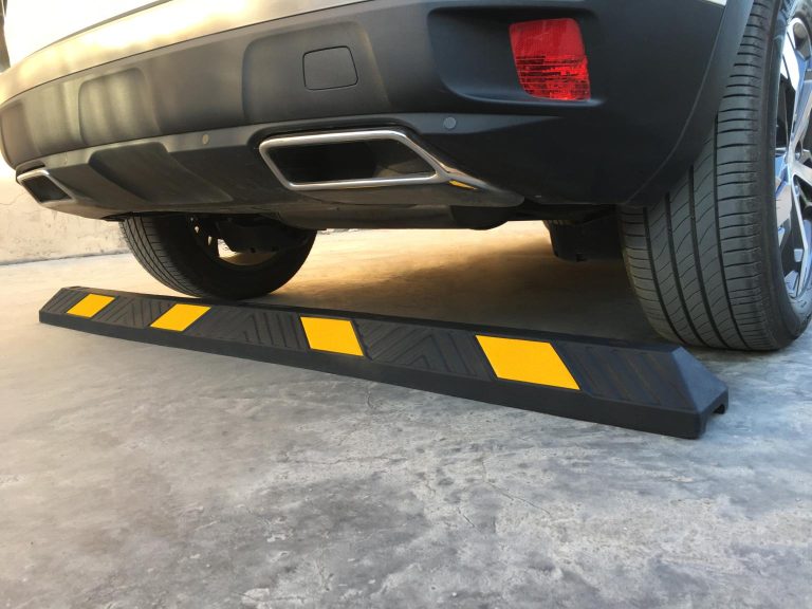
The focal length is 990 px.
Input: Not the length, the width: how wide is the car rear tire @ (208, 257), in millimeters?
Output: Roughly 192 mm.
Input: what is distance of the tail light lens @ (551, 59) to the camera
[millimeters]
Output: Maybe 1424 mm.
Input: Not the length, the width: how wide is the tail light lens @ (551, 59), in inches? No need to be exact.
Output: Just about 5 in.
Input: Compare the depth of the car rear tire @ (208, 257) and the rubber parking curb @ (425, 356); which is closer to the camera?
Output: Closer: the rubber parking curb
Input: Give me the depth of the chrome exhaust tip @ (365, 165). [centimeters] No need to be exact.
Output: 162 cm or so.
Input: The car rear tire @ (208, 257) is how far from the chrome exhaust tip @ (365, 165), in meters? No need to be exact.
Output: I get 1.04 m.
